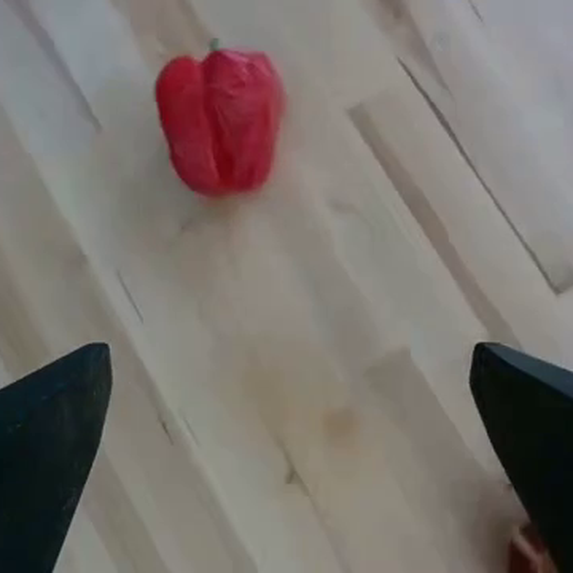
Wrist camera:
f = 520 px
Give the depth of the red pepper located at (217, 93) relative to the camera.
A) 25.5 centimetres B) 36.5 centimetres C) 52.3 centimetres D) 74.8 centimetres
A)
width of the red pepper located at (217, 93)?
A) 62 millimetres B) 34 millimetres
A)
